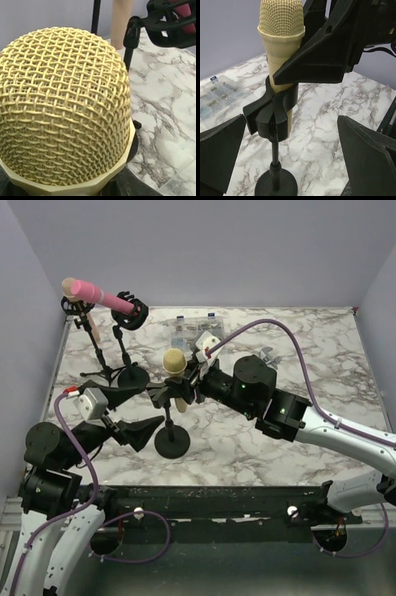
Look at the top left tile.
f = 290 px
**What is the Euclidean distance between the surface at 62,166 and the surface at 28,97? Use a full sentence.**
Measured in 3D, the distance from the surface at 62,166 to the surface at 28,97 is 0.02 metres.

**If you measured straight from the surface at 155,178 to the surface at 170,170 with a ruler, what would you get? Use a full sentence.**
The direct distance between the surface at 155,178 and the surface at 170,170 works out to 0.04 metres.

**Is the surface at 170,170 nearer than 1 metre to the camera or not? (yes/no)**
Yes.

**Is the surface at 155,178 further back in the scene than the surface at 126,194? (yes/no)**
Yes.

**Could you work out the distance between the surface at 14,112 and the surface at 126,194? Use a full sentence.**
Measured in 3D, the distance from the surface at 14,112 to the surface at 126,194 is 0.04 metres.

**Say the depth of the surface at 28,97. Use a full sentence.**
The distance between the lens and the surface at 28,97 is 0.07 metres.

**At what distance from the camera does the surface at 84,38 appear? Tell me briefly.**
The depth at the surface at 84,38 is 0.09 metres.

